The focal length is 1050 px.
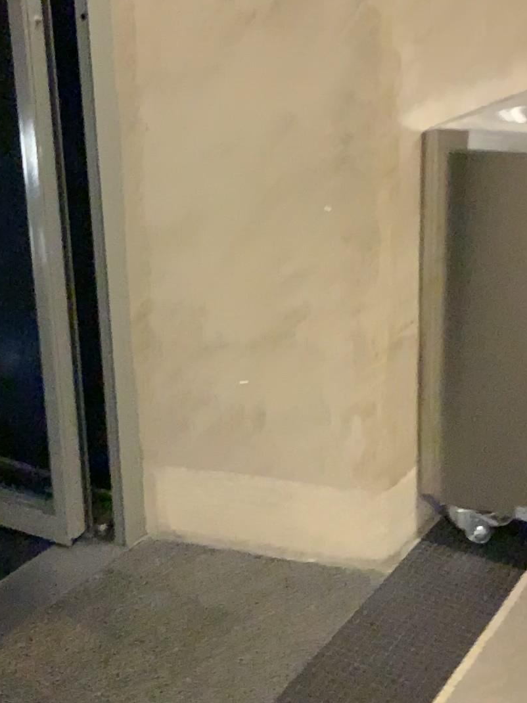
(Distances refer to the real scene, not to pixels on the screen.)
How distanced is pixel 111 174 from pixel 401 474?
3.11ft

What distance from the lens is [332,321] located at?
2.31 meters

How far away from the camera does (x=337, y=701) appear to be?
81.1 inches

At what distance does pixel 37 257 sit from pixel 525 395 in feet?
3.72

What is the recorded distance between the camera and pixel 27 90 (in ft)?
7.25

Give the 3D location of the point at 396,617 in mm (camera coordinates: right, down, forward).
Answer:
(281, 561, 2300)

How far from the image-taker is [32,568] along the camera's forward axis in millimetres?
2498

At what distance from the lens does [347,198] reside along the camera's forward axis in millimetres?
2203

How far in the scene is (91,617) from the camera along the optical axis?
233 cm

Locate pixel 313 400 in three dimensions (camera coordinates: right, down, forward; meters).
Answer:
(0.11, 0.11, 2.40)

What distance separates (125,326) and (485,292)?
823 mm

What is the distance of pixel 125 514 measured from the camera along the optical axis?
8.70ft

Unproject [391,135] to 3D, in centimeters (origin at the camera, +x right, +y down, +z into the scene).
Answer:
(26, -45, 214)

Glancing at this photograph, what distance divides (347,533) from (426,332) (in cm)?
52

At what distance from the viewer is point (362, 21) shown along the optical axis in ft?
6.74

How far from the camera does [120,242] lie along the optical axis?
237 cm
